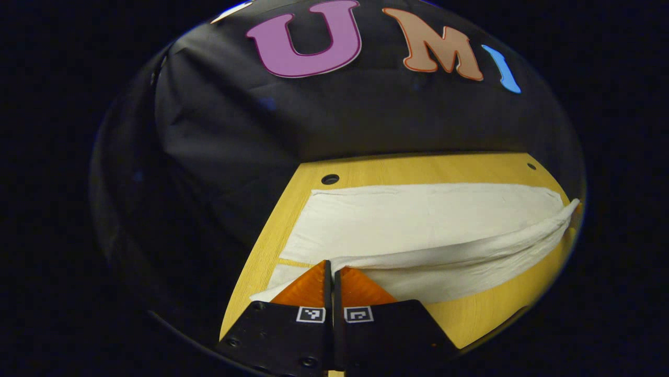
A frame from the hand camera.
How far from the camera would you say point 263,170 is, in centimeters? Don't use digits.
fifty-five centimetres
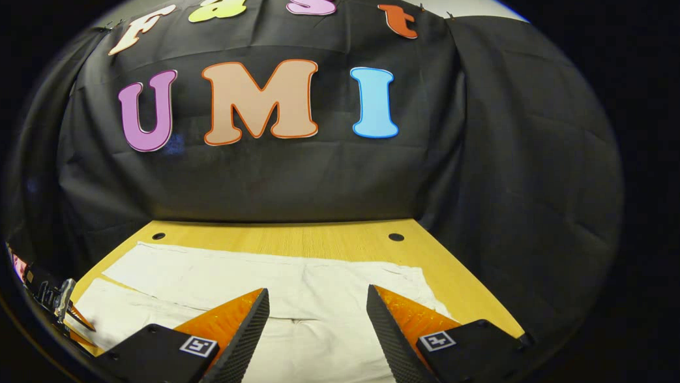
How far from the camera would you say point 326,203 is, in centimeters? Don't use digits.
seventy-two centimetres
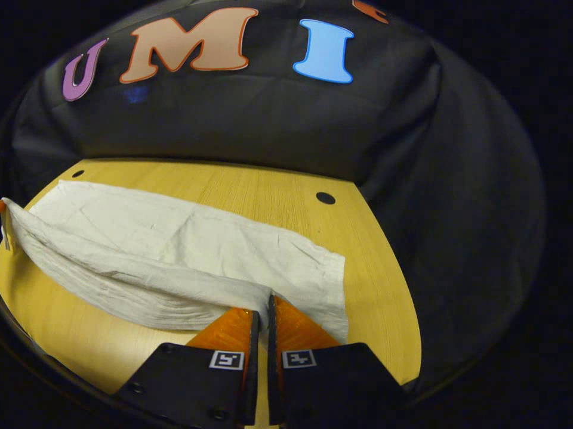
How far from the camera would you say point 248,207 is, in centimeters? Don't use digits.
forty-two centimetres
